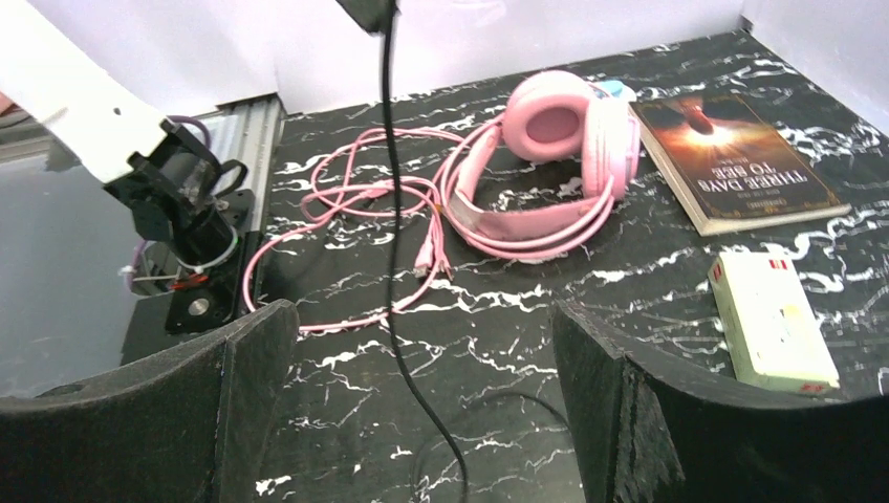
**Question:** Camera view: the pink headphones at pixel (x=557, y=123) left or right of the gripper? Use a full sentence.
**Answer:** Relative to the gripper, the pink headphones at pixel (x=557, y=123) is on the right.

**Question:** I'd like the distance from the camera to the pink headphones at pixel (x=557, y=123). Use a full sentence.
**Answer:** Relative to the camera, the pink headphones at pixel (x=557, y=123) sits at a depth of 50 cm.

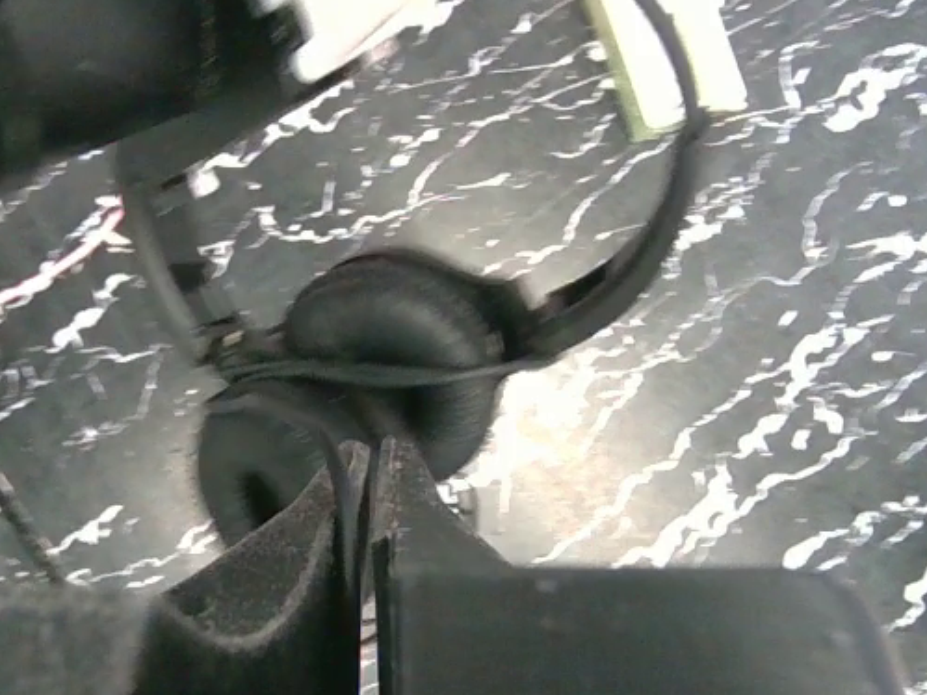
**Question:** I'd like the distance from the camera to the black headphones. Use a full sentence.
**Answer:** Relative to the camera, the black headphones sits at a depth of 22 cm.

